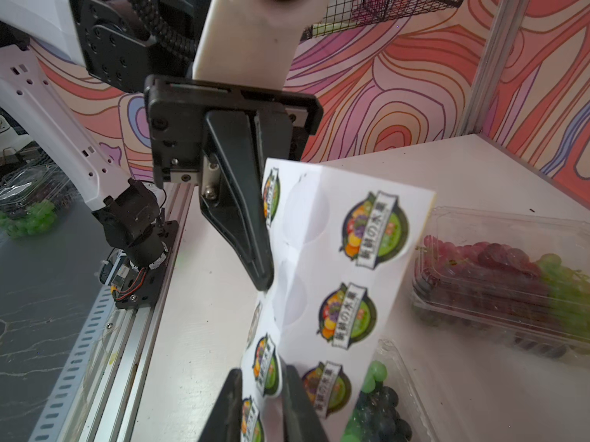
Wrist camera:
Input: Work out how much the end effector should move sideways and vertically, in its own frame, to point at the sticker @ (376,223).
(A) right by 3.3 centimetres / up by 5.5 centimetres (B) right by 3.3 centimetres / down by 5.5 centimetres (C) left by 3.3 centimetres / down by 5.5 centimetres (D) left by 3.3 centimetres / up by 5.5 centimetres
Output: (A) right by 3.3 centimetres / up by 5.5 centimetres
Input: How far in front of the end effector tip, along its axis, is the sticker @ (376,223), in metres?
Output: 0.008 metres
